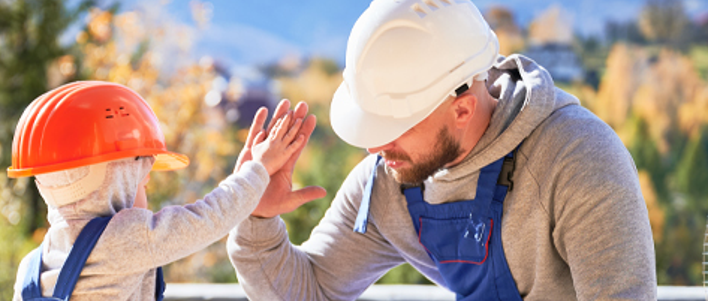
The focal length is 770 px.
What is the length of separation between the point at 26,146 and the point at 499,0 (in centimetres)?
1750

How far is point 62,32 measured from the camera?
12453 mm

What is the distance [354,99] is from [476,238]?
0.42 meters

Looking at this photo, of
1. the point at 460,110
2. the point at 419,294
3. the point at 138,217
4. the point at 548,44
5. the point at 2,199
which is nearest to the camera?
the point at 138,217

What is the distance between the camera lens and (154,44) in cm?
707

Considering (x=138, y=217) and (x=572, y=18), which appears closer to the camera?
(x=138, y=217)

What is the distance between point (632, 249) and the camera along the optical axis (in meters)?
1.52

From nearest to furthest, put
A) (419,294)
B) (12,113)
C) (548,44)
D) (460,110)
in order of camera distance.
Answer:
1. (460,110)
2. (419,294)
3. (12,113)
4. (548,44)

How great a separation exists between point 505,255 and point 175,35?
5.69 metres

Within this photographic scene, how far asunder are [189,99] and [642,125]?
11.8 m

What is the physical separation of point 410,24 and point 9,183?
774cm

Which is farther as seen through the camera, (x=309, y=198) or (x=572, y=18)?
(x=572, y=18)

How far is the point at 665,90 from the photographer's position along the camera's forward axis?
16107mm

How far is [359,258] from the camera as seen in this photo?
207 centimetres

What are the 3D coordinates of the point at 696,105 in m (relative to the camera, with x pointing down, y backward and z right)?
(-0.89, -15.65, 6.76)

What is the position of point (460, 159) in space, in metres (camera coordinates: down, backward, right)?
(0.02, -1.79, 0.24)

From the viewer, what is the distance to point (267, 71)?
54.4 feet

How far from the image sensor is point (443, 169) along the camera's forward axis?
1.84 metres

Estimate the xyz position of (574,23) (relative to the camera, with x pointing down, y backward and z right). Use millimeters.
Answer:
(-2756, -16984, 4754)

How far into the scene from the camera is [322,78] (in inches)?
604

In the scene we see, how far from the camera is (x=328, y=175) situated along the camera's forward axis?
773 cm

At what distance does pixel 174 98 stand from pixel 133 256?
4.64 meters

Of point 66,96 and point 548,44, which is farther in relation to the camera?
point 548,44
